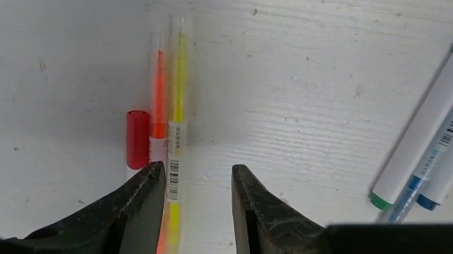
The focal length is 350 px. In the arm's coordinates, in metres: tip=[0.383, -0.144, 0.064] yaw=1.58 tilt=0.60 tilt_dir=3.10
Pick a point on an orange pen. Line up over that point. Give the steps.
Orange pen: at (157, 93)
Going straight down, the gripper lands at: (197, 138)
Gap right in the image ≈ -0.021 m
Gap up in the image ≈ 0.026 m
Image right, in the arm's axes = (cos(yaw), sin(yaw)) = (cos(1.58), sin(1.58)) = (-0.009, 1.000)
Image up, in the arm's axes = (-sin(yaw), cos(yaw)) = (-1.000, -0.009)
Move = gap right * image right + gap up * image up = -0.021 * (-0.009, 1.000) + 0.026 * (-1.000, -0.009) = (-0.026, -0.021) m
Goal = tip + move = (0.383, -0.144) + (-0.026, -0.021) = (0.357, -0.165) m
Length of the move = sqrt((-0.026)^2 + (-0.021)^2) = 0.033 m
Lined up already (within 0.02 m)? 0.033 >= 0.02, so no
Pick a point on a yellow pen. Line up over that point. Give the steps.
Yellow pen: at (174, 125)
Going straight down, the gripper lands at: (197, 138)
Gap right in the image ≈ -0.013 m
Gap up in the image ≈ 0.008 m
Image right, in the arm's axes = (cos(yaw), sin(yaw)) = (cos(1.58), sin(1.58)) = (-0.009, 1.000)
Image up, in the arm's axes = (-sin(yaw), cos(yaw)) = (-1.000, -0.009)
Move = gap right * image right + gap up * image up = -0.013 * (-0.009, 1.000) + 0.008 * (-1.000, -0.009) = (-0.008, -0.013) m
Goal = tip + move = (0.383, -0.144) + (-0.008, -0.013) = (0.375, -0.157) m
Length of the move = sqrt((-0.008)^2 + (-0.013)^2) = 0.015 m
Lined up already (within 0.02 m)? 0.015 < 0.02, so yes
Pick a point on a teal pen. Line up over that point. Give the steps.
Teal pen: at (433, 98)
Going straight down, the gripper lands at: (197, 138)
Gap right in the image ≈ 0.123 m
Gap up in the image ≈ 0.025 m
Image right, in the arm's axes = (cos(yaw), sin(yaw)) = (cos(1.58), sin(1.58)) = (-0.009, 1.000)
Image up, in the arm's axes = (-sin(yaw), cos(yaw)) = (-1.000, -0.009)
Move = gap right * image right + gap up * image up = 0.123 * (-0.009, 1.000) + 0.025 * (-1.000, -0.009) = (-0.026, 0.123) m
Goal = tip + move = (0.383, -0.144) + (-0.026, 0.123) = (0.357, -0.021) m
Length of the move = sqrt((-0.026)^2 + 0.123^2) = 0.126 m
Lined up already (within 0.02 m)? 0.126 >= 0.02, so no
